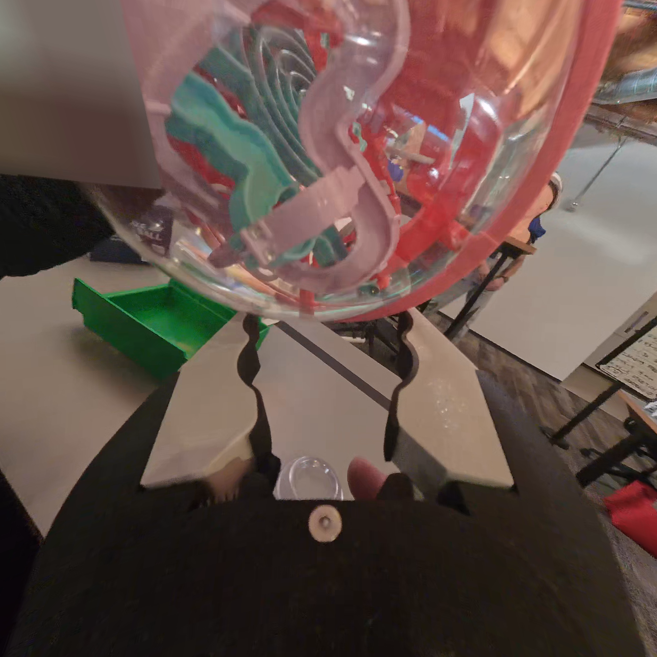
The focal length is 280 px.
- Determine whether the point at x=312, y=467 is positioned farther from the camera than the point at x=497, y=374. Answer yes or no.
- no
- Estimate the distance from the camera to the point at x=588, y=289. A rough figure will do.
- It's about 376 centimetres away.
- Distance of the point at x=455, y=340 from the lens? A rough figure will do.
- Approximately 304 centimetres.
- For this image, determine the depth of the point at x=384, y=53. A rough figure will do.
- That's 7 centimetres.
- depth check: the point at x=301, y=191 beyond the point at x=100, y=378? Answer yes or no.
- no
